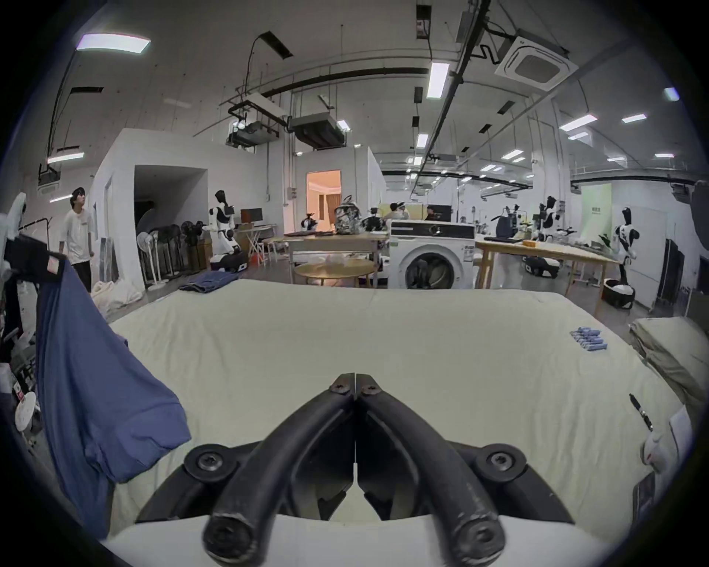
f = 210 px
depth of point x=474, y=201
Measure in m. Tell me briefly.
Maybe 6.71 metres.
Camera-to-point x=399, y=267 range in m? Tell me briefly.
Estimated at 1.43 metres.
Is point x=442, y=179 less than 3 metres from the camera?
no
For this image, determine the depth of point x=236, y=400. Measure in m. Tell me briefly.
Point x=236, y=400 sits about 0.32 metres away.
Looking at this photo, what's the depth of point x=217, y=223 in m? Tell me briefly.
About 3.20 metres from the camera.
In terms of distance to the camera, which is greater: point x=266, y=131 or point x=257, y=311? Tell me briefly.
Looks like point x=266, y=131.
Any idea how far point x=236, y=400 is from point x=399, y=267 in m? Tell me briefly.
It comes to 1.27 metres.
